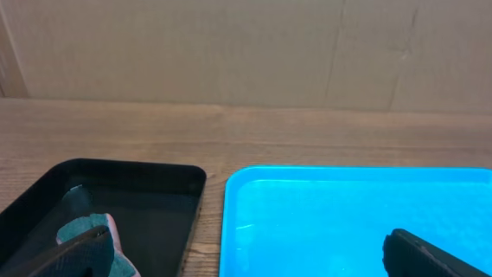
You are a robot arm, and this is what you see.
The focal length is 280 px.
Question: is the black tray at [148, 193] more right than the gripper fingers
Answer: No

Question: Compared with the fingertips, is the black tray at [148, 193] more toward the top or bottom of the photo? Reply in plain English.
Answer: The black tray at [148, 193] is closer to the top edge than the fingertips.

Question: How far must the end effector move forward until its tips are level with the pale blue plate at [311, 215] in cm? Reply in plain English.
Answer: Estimated 19.0 cm.

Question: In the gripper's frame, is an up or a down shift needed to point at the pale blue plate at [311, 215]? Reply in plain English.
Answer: In the gripper's frame, the vertical direction toward the pale blue plate at [311, 215] is down.

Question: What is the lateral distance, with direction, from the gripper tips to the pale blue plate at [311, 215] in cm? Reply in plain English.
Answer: Roughly 7.4 cm to the right for the pale blue plate at [311, 215].

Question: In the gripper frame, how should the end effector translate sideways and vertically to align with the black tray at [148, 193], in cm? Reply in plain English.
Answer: The alignment correction needed for the black tray at [148, 193] in the tool frame is 12.8 cm to the left and 14.2 cm down.

